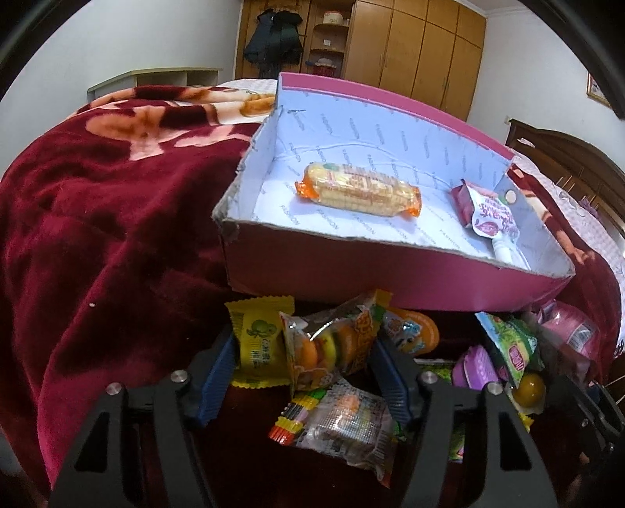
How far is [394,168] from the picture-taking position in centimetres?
22.5

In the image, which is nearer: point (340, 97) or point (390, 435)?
point (390, 435)

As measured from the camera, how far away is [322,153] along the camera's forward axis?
0.219 m

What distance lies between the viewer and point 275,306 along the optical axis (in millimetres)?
109

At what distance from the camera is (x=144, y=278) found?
0.105 metres

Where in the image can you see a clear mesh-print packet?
[344,426]

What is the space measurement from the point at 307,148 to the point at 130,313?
205mm

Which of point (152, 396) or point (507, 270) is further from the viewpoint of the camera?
point (507, 270)

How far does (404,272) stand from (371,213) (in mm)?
88

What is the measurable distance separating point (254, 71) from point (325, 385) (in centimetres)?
363.6

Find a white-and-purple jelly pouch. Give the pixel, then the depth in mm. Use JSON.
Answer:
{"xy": [492, 215], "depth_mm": 166}

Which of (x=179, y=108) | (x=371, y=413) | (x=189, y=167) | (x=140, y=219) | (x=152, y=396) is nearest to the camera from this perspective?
(x=152, y=396)

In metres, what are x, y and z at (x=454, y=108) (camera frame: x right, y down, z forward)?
(1.838, -1.913, 1.981)

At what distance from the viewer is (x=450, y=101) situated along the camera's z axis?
1.926 metres

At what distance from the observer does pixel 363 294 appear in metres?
0.107

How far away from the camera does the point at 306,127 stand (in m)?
0.197

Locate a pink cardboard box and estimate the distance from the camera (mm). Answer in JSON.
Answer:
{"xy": [391, 279], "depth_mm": 100}

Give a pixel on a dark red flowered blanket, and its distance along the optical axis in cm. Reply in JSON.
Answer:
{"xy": [98, 235], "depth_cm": 10.6}

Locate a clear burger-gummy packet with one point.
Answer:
(332, 348)

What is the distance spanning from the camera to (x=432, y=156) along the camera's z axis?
8.12 inches

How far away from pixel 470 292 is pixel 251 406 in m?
0.123

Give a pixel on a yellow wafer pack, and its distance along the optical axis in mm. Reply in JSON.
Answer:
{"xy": [359, 190], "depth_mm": 161}

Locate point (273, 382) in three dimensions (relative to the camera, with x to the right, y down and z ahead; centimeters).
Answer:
(-1.3, 5.3, 10.0)
